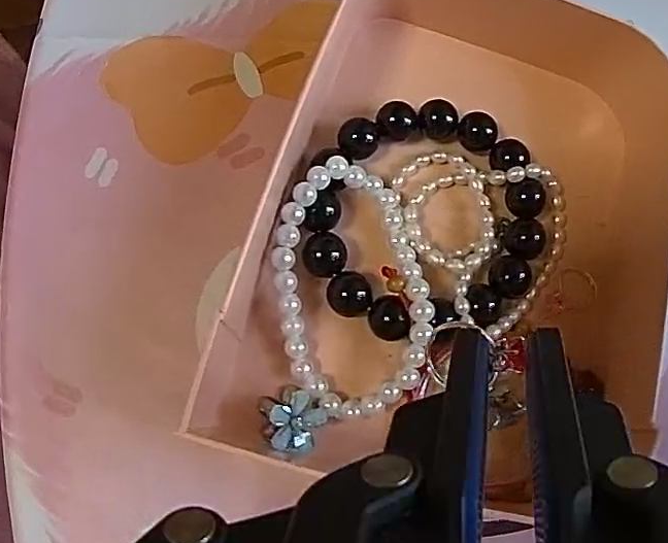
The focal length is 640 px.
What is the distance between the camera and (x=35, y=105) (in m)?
0.23

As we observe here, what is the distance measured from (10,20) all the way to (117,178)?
934mm

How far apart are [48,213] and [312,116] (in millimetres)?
108

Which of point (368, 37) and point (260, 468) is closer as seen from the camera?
point (260, 468)

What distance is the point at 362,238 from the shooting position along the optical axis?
225 millimetres

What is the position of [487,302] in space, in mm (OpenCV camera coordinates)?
(51, 11, 209)

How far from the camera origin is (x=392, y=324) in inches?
8.17

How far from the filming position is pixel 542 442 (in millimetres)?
88

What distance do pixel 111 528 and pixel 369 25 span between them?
0.21 m

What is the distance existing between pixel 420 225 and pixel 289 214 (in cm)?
5.1

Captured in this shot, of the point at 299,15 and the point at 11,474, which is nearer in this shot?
the point at 11,474

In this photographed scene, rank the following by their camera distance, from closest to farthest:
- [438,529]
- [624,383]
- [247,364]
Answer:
[438,529] → [624,383] → [247,364]

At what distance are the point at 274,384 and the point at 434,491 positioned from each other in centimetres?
13.5

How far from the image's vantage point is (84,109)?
233 millimetres

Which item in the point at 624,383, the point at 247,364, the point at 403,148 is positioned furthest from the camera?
the point at 403,148

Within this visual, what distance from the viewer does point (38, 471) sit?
0.20 metres

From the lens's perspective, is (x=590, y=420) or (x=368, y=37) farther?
(x=368, y=37)

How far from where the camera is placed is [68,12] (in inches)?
9.55

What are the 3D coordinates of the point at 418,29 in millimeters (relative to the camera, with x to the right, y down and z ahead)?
(32, -99, 245)

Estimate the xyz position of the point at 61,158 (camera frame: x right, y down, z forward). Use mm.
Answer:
(-108, -39, 229)

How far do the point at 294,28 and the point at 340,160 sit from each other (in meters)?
0.07

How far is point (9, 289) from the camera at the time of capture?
0.22m

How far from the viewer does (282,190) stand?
20.6 cm
